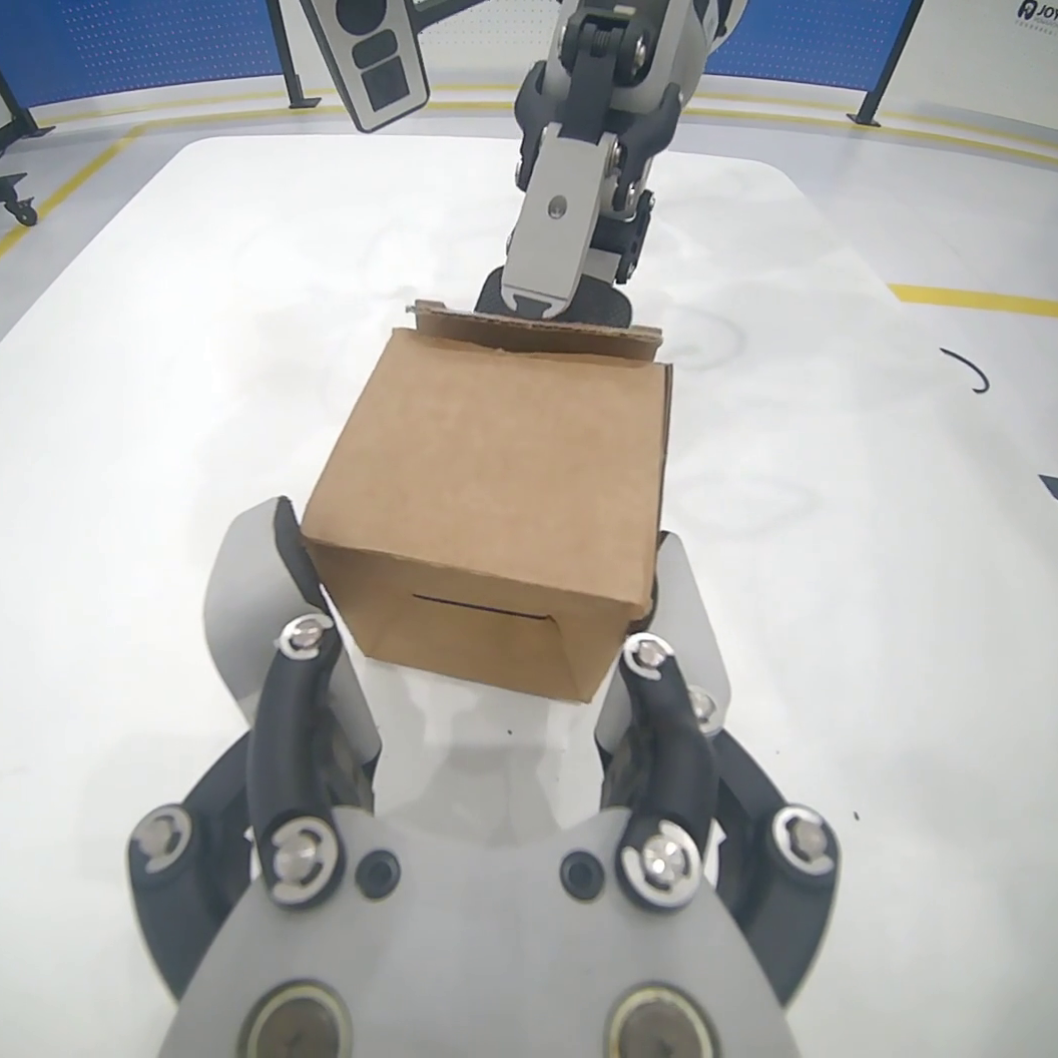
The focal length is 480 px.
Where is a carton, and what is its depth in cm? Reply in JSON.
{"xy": [482, 516], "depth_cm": 10.6}
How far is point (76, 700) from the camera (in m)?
0.159
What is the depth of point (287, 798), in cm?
6.4
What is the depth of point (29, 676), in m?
0.163
